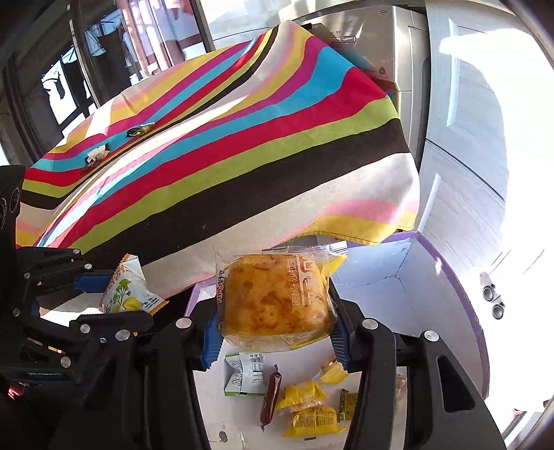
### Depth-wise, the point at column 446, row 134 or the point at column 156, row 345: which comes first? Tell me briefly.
The nearer one is the point at column 156, row 345.

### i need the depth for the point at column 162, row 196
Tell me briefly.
Around 17.9 centimeters.

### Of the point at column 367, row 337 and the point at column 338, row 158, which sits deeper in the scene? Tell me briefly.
The point at column 338, row 158 is farther.

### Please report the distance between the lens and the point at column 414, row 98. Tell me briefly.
Somewhere near 21.8 centimeters.

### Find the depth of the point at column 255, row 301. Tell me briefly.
Maybe 8.6 centimeters.

